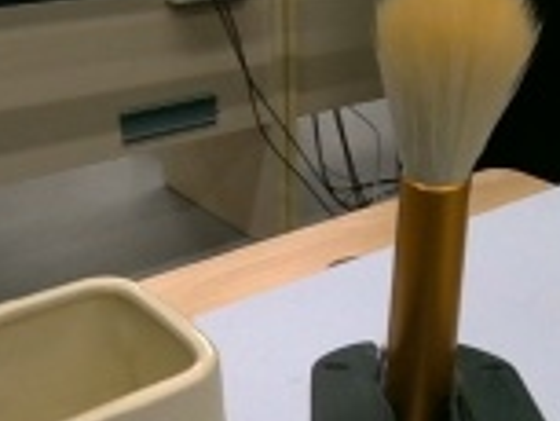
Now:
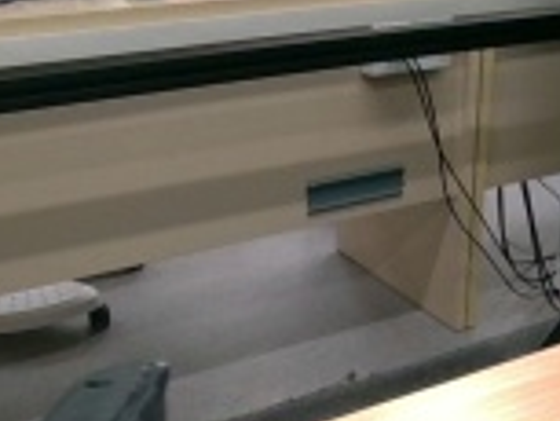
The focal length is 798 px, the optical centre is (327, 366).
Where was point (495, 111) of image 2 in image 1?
[302, 40]
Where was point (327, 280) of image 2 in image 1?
[155, 213]
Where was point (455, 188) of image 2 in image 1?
[268, 116]
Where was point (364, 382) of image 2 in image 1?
hidden
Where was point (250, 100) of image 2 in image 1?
[52, 27]
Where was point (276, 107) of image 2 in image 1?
[79, 34]
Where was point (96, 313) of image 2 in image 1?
out of view
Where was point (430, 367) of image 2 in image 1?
hidden
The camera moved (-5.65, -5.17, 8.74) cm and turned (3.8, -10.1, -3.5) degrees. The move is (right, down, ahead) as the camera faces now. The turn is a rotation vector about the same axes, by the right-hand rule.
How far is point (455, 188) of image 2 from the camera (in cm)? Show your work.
Match in image 1: (268, 116)
Lens distortion: small
Corrected for the turn = (268, 116) rotated by (-3.8, 10.1, 3.5) degrees = (422, 173)
Disparity in x = 422 - 455 = -33 px
Pixels from centre = 422 - 327 = 95 px
Depth = (focal length * move right - pixels from centre * move ahead) / disparity = (798 * (-5.65) - 95 * 8.74) / (-33) = (-4508.7 - 830.3) / (-33) = -5339 / (-33) = 161.8 cm
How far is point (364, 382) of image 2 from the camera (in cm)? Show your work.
Match in image 1: hidden, so can't triangulate
Depth by eye ~ 164.1 cm
